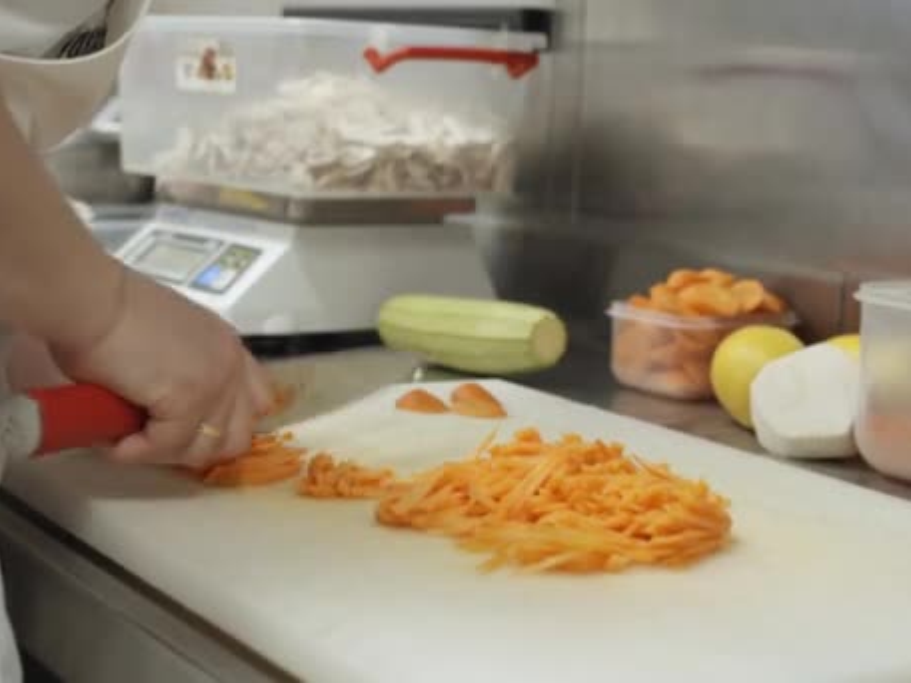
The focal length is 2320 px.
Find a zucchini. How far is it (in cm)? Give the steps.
Pixel: (474, 334)
Edges: (378, 320), (566, 344)
Size in the image = √((566 - 378)² + (344 - 320)²) = 190 px
True size ≈ 15.4 cm
Depth = focal length × true size / size in the image = 2320 × 15.4 / 190 = 188.0 cm
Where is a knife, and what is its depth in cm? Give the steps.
Pixel: (122, 416)
Edges: (2, 436), (418, 364)
Size in the image = √((418 - 2)² + (436 - 364)²) = 422 px
True size ≈ 26.3 cm
Depth = focal length × true size / size in the image = 2320 × 26.3 / 422 = 144.6 cm
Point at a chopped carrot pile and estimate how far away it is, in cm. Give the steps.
Pixel: (562, 506)
Edges: (386, 494), (730, 518)
Size in the image = √((730 - 386)² + (518 - 494)²) = 345 px
True size ≈ 21.5 cm
Depth = focal length × true size / size in the image = 2320 × 21.5 / 345 = 144.6 cm
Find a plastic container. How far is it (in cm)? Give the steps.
Pixel: (324, 104)
Edges: (124, 100), (524, 108)
Size in the image = √((524 - 124)² + (108 - 100)²) = 400 px
True size ≈ 35.1 cm
Depth = focal length × true size / size in the image = 2320 × 35.1 / 400 = 203.6 cm
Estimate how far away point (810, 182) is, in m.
1.882
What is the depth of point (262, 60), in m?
2.023
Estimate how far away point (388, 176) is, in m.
2.010
